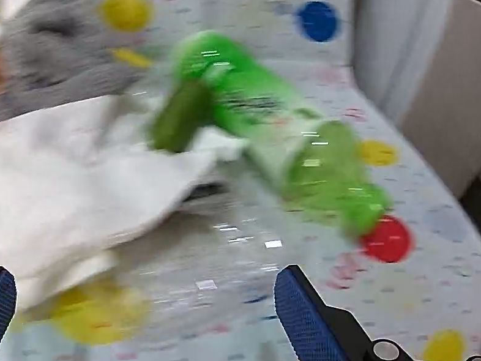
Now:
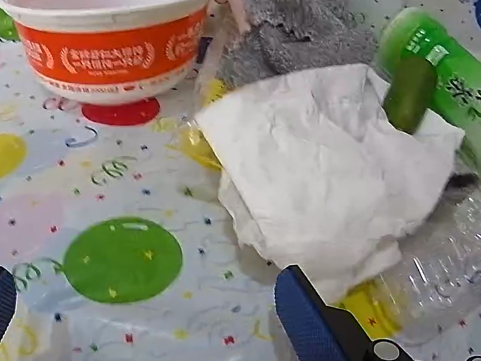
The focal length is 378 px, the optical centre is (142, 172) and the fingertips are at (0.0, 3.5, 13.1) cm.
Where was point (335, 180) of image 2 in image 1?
[34, 202]
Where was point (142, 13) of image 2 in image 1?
out of view
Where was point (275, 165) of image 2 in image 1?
out of view
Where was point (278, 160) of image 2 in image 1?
out of view
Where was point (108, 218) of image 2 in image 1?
out of view
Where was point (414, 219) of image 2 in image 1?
[130, 229]
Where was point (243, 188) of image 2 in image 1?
out of view
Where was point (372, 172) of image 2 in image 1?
[79, 191]
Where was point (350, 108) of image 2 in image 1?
[79, 138]
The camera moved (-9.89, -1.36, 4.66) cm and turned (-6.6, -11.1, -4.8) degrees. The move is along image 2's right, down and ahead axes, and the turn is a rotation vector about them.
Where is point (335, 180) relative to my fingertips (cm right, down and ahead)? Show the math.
Match in image 1: (34, 202)
Lens distortion: too large to triangulate
Estimated depth ~ 14.4 cm
Right of the camera ~ 8.1 cm
Down from the camera ~ 0.3 cm
From the fingertips = (right, down, depth) - fingertips = (8.1, 0.3, 14.4) - (0.0, 3.5, 13.1) = (8.1, -3.2, 1.3) cm
Is that point where the fingertips would close? no
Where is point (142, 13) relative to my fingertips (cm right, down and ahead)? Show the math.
Match in image 1: out of view, so can't triangulate
Estimated depth ~ 17.6 cm
Right of the camera ~ 0.0 cm
Down from the camera ~ -7.9 cm
From the fingertips = (right, down, depth) - fingertips = (0.0, -7.9, 17.6) - (0.0, 3.5, 13.1) = (0.0, -11.4, 4.5) cm
Is that point where the fingertips would close? no
